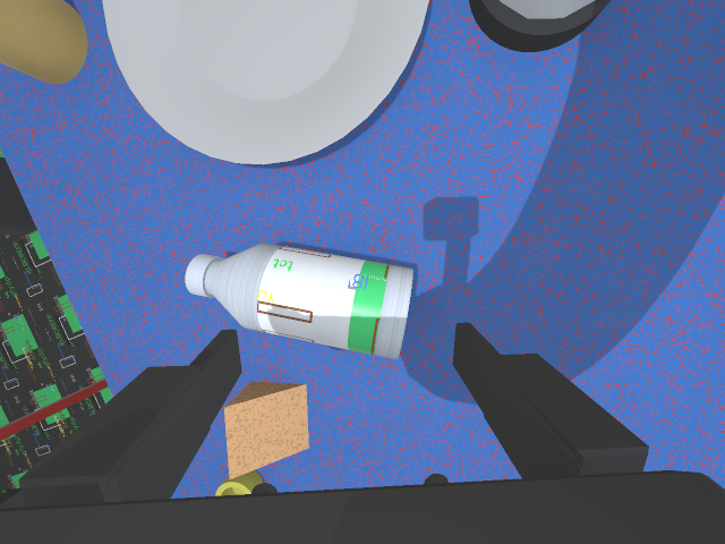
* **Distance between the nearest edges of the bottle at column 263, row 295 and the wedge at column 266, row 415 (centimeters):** 5.7
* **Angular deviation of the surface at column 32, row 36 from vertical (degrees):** 0
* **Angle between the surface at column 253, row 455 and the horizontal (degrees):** 39
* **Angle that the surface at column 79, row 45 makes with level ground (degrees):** 90
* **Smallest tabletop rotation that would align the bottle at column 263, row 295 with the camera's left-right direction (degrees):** 9
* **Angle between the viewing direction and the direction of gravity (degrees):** 10
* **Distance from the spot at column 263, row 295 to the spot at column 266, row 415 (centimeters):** 11.4
